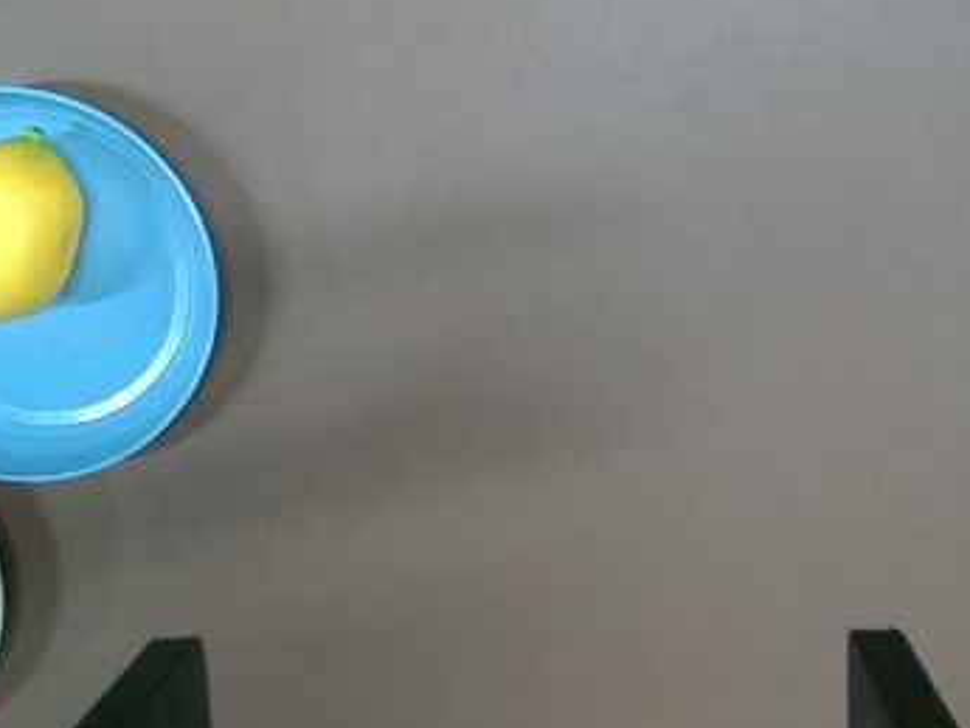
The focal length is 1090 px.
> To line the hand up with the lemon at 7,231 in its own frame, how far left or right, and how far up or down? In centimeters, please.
The gripper should go 25.5 cm left and 3.1 cm up.
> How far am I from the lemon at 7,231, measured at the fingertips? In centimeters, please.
42.0 cm in a straight line.
